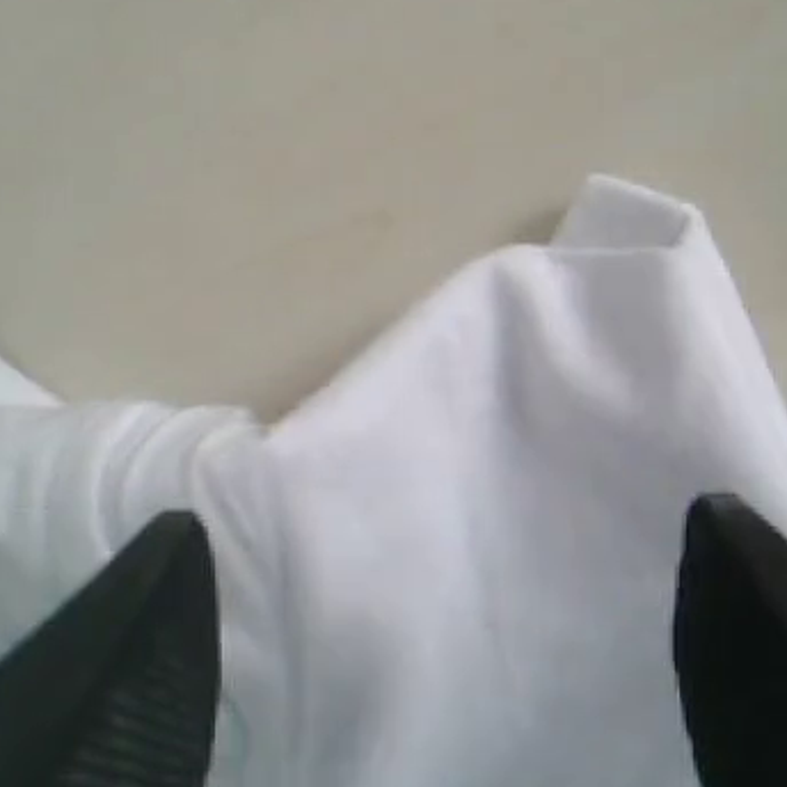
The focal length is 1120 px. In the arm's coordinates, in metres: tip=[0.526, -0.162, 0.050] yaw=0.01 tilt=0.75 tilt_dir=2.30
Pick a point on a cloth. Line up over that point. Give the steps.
Cloth: at (447, 543)
Spot straight below the gripper: (638, 570)
Error right in the image ≈ -0.031 m
Error up in the image ≈ 0.003 m
Image right, in the arm's axes = (cos(yaw), sin(yaw)) = (cos(0.01), sin(0.01)) = (1.000, 0.010)
Image up, in the arm's axes = (-sin(yaw), cos(yaw)) = (-0.010, 1.000)
Move = error right * image right + error up * image up = -0.031 * (1.000, 0.010) + 0.003 * (-0.010, 1.000) = (-0.031, 0.003) m
New position = tip + move = (0.526, -0.162) + (-0.031, 0.003) = (0.495, -0.159) m
Length of the move = sqrt((-0.031)^2 + 0.003^2) = 0.031 m
Lined up before the move (within 0.02 m)? 0.031 >= 0.02, so no
